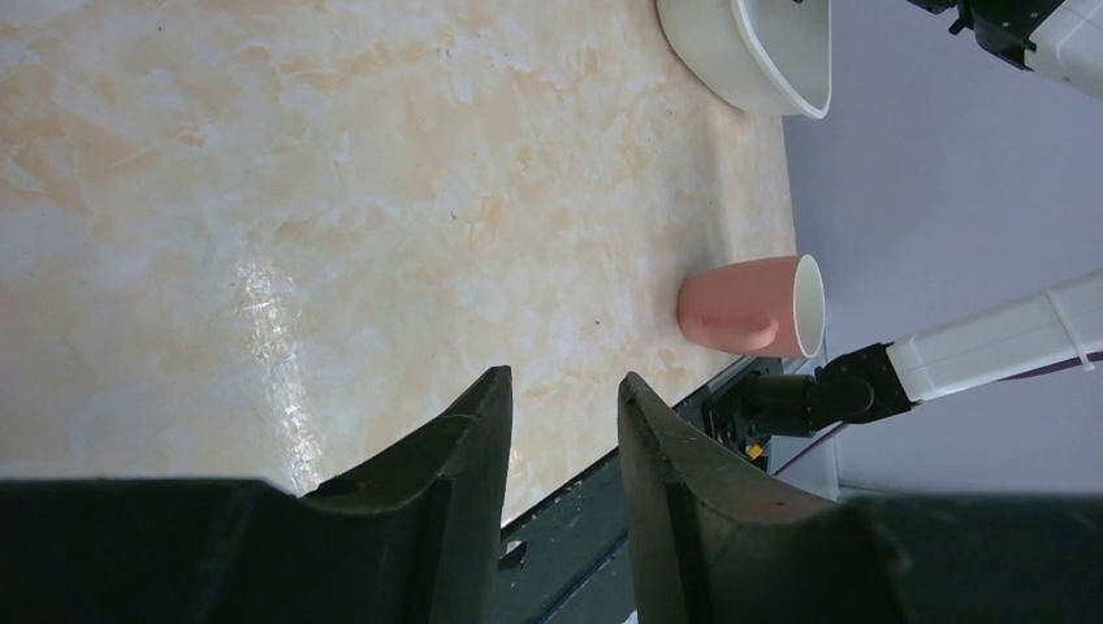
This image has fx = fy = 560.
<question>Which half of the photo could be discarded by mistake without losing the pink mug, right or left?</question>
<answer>left</answer>
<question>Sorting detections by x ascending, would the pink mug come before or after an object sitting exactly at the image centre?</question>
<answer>after</answer>
